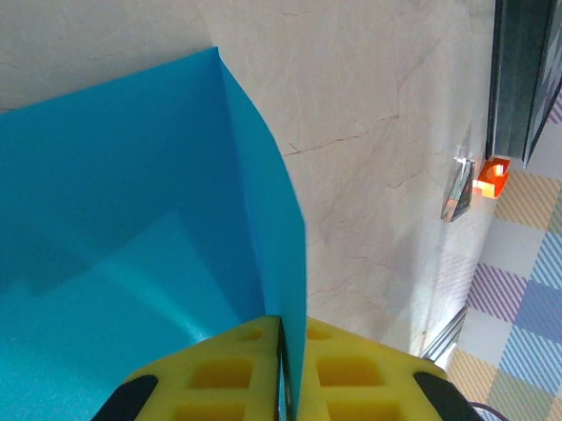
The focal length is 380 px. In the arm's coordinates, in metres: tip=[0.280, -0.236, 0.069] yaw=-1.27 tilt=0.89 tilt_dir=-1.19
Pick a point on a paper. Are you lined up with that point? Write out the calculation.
Paper: pixel (124, 240)
Going straight down, the gripper lands at: (167, 267)
Offset right in the picture: about -0.012 m
Offset up in the picture: about 0.015 m
Picture right, in the arm's axes = (cos(yaw), sin(yaw)) = (cos(-1.27), sin(-1.27)) = (0.296, -0.955)
Picture up, in the arm's axes = (-sin(yaw), cos(yaw)) = (0.955, 0.296)
Move = offset right * picture right + offset up * picture up = -0.012 * (0.296, -0.955) + 0.015 * (0.955, 0.296) = (0.011, 0.016) m
New position = tip + move = (0.280, -0.236) + (0.011, 0.016) = (0.291, -0.220) m
Distance to move = sqrt(0.011^2 + 0.016^2) = 0.019 m
Lined up (within 0.02 m)? 0.019 < 0.02, so yes
